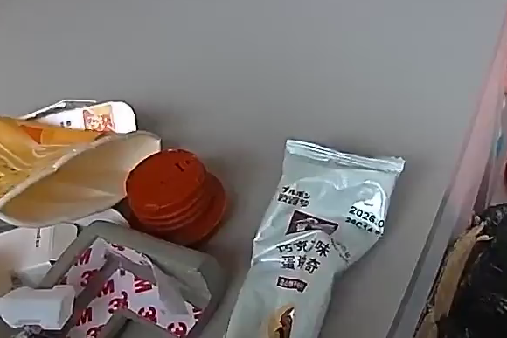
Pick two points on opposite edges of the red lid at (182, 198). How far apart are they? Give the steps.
True size ≈ 4.5 cm
Endpoints: (128, 177), (225, 215)
Size in pixels = √((225 − 128)² + (215 − 177)²) = 104 px
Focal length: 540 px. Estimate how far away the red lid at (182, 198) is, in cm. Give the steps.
Depth = focal length × true size / size in pixels = 540 × 4.5 / 104 = 23.4 cm
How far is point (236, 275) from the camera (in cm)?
22.2
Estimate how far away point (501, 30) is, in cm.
31.8
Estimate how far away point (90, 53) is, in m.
0.377
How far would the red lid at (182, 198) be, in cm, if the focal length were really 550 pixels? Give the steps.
Depth = focal length × true size / size in pixels = 550 × 4.5 / 104 = 23.8 cm
